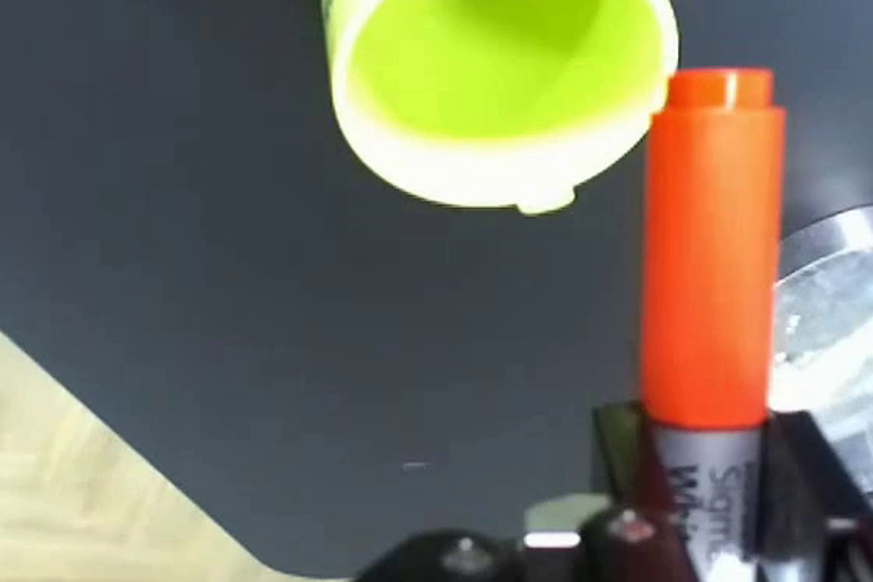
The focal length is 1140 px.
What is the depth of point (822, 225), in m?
0.489
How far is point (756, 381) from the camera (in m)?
0.161
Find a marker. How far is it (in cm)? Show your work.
Position in the image: (717, 128)
Endpoints: (640, 348), (771, 354)
Size in pixels = sqrt((771 - 640)^2 + (354 - 348)^2) = 131 px
Actual size: about 1.8 cm
Depth = focal length * actual size / size in pixels = 1140 * 1.8 / 131 = 15.7 cm
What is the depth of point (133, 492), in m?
1.975
